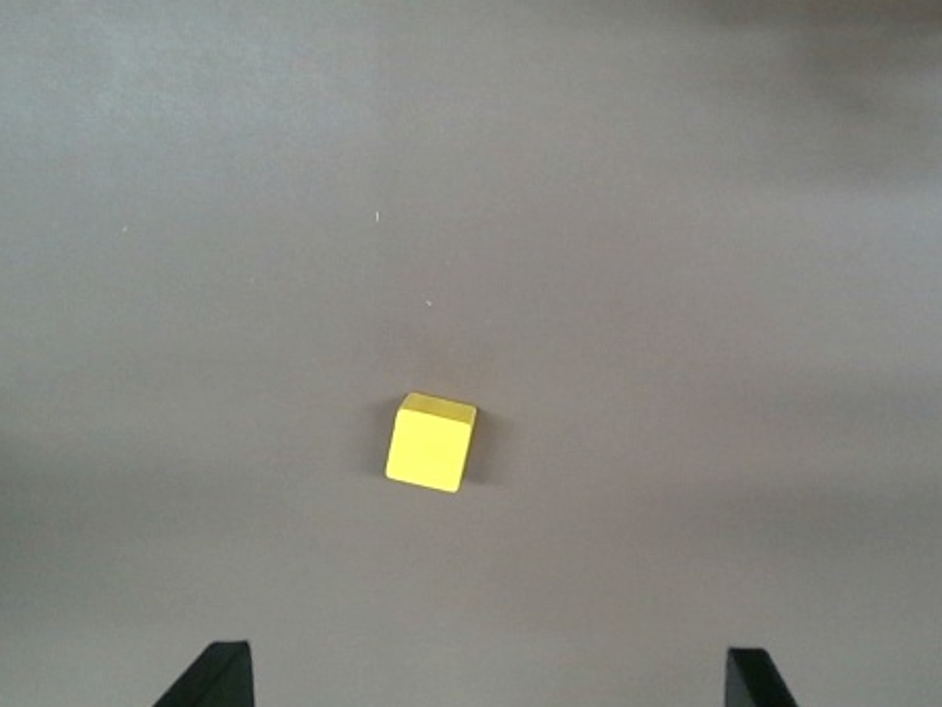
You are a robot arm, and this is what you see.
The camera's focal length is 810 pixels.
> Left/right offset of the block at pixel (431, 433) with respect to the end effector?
64 millimetres to the left
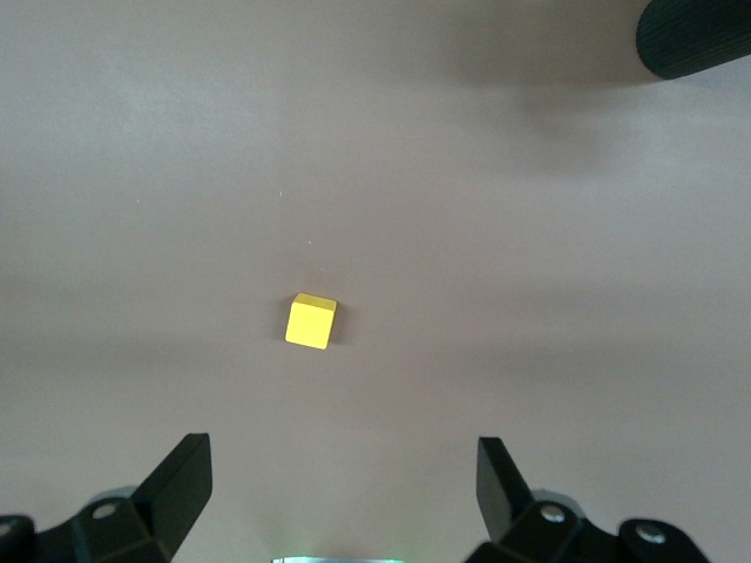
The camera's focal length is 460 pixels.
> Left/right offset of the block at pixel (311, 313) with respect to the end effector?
64 millimetres to the left
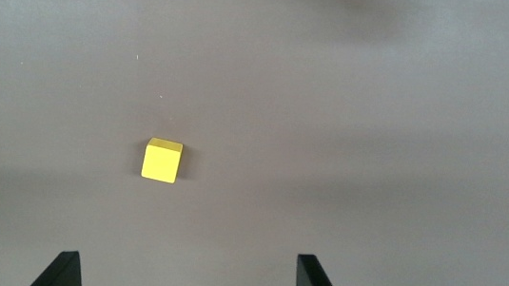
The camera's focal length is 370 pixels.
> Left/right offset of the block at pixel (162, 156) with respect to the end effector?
64 millimetres to the left
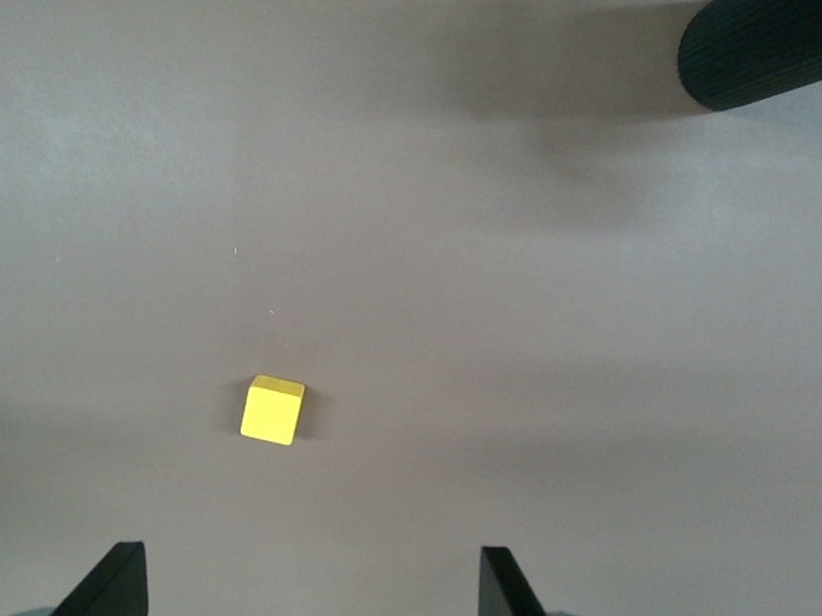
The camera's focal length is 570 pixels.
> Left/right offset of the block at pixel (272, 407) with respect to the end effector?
64 millimetres to the left
